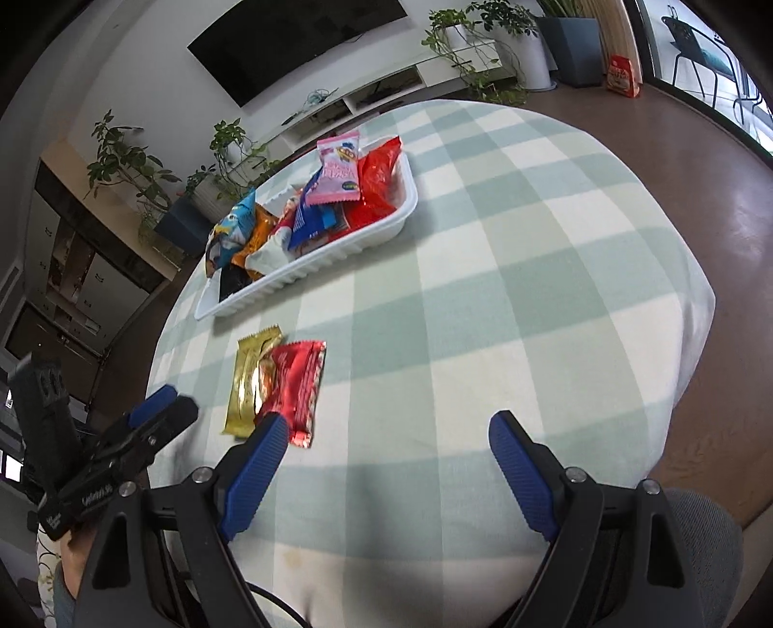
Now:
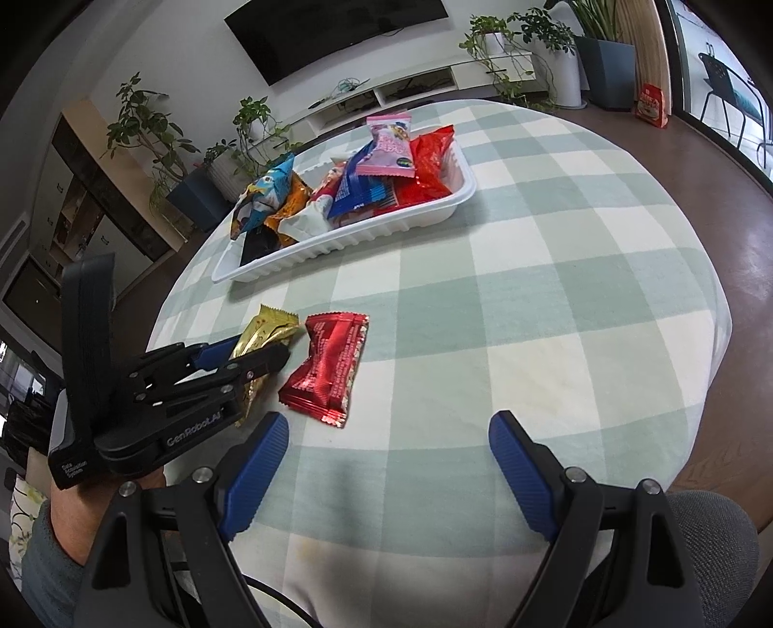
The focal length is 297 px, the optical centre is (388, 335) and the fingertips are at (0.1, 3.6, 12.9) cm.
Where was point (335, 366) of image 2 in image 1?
[297, 393]
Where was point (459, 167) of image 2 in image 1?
[403, 182]
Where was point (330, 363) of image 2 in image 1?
[292, 391]
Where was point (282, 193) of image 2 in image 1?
[247, 228]
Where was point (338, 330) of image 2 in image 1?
[299, 359]
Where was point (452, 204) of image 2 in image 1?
[397, 221]
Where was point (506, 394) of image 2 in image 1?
[449, 409]
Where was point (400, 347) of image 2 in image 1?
[354, 369]
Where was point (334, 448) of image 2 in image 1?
[304, 466]
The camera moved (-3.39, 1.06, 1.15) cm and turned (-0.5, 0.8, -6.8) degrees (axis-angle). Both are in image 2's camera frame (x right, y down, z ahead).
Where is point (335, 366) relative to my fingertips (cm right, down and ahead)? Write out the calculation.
Match in image 1: (297, 393)
Lens distortion: too large to triangulate
Estimated depth ~ 17.2 cm
Right of the camera = (x - centre x) * depth / focal length = (335 - 388) * 17.2 / 297 = -3.1 cm
Down from the camera = (y - centre y) * depth / focal length = (366 - 335) * 17.2 / 297 = 1.8 cm
Offset = (right, down, depth) - fingertips = (-3.1, 1.8, 17.2) - (0.1, 3.6, 12.9) = (-3.2, -1.8, 4.3) cm
Between the fingers? no
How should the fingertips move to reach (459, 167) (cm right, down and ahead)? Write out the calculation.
Match in image 1: (403, 182)
Lens distortion: too large to triangulate
Estimated depth ~ 21.2 cm
Right of the camera ~ 5.9 cm
Down from the camera ~ -13.8 cm
Offset = (right, down, depth) - fingertips = (5.9, -13.8, 21.2) - (0.1, 3.6, 12.9) = (5.8, -17.4, 8.3) cm
Between the fingers? no
